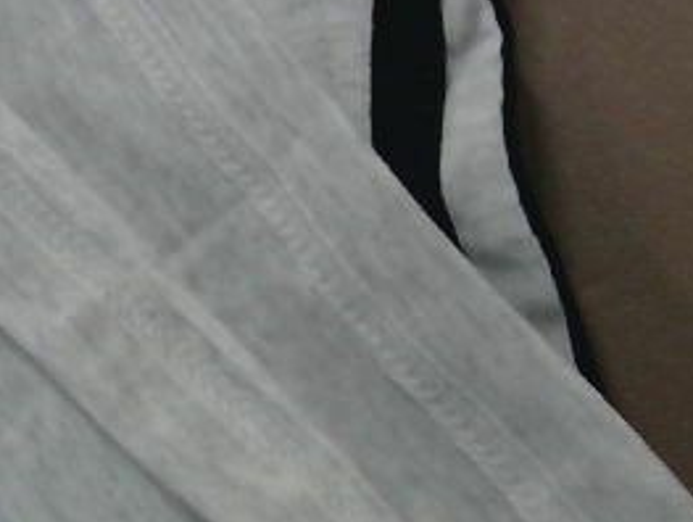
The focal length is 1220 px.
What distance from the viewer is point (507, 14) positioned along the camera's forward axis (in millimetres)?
187

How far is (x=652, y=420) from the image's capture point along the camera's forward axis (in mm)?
177

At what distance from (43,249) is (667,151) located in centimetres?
9.8

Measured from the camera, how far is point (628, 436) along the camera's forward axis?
0.174m

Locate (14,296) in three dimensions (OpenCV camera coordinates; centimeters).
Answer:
(-5.4, 0.6, 19.7)

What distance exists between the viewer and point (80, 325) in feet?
0.636

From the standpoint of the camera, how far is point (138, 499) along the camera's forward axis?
190mm

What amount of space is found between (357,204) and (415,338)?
0.072 ft

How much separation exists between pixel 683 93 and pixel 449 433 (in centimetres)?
6.0

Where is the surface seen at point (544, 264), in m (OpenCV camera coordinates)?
(0.029, 0.001, 0.177)

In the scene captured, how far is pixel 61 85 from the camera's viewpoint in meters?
0.197

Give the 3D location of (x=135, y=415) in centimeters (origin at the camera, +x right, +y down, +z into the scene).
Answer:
(-3.3, 2.4, 19.1)

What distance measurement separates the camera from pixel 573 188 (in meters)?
0.182

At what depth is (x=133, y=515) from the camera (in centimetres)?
19.0

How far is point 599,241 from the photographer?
0.181 meters

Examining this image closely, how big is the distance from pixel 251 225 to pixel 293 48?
0.027 metres

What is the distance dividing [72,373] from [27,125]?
0.041 m
